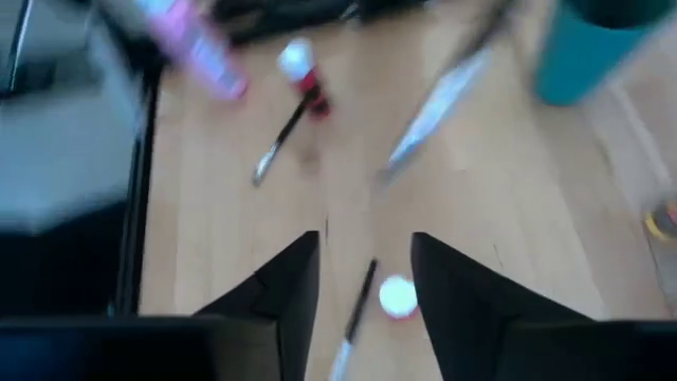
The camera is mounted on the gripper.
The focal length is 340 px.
Which horizontal and vertical shift centers the end effector on the teal cup at (600, 28)?
[1] right 18.7 cm, then down 7.8 cm [2] right 18.7 cm, then up 7.8 cm [3] left 18.7 cm, then down 7.8 cm [4] left 18.7 cm, then up 7.8 cm

[2] right 18.7 cm, then up 7.8 cm

What advance is still needed to bring the fingertips level with the teal cup at (600, 28)?
[1] 10.4 cm [2] 33.8 cm [3] 18.7 cm [4] 5.8 cm

[3] 18.7 cm

